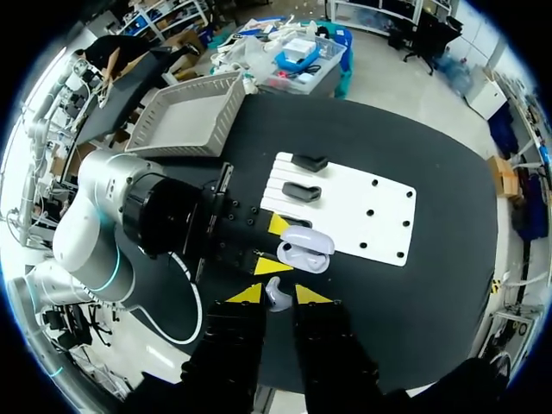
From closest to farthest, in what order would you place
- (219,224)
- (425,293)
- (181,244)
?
1. (181,244)
2. (219,224)
3. (425,293)

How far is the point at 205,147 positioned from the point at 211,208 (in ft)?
0.720

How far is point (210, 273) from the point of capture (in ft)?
1.128

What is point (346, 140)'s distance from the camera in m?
0.347

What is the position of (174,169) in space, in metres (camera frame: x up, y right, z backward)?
(0.123, -0.275, -0.408)

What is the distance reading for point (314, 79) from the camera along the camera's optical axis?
489mm

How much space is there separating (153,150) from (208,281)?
1.180 ft

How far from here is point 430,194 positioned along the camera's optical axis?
0.295 meters

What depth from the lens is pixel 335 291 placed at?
0.300m

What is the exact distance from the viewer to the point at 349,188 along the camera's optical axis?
0.321 metres

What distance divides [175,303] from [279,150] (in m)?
0.424

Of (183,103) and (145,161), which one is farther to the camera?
(183,103)

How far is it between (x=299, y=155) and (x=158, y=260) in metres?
0.409

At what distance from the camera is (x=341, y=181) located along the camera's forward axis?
0.325 meters

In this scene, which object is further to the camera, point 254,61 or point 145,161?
point 254,61

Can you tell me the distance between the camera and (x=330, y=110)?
1.201ft

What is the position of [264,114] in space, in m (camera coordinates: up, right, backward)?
(0.249, -0.038, -0.393)

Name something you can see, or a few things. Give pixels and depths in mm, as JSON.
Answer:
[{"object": "white board", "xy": [371, 208], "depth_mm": 308}]
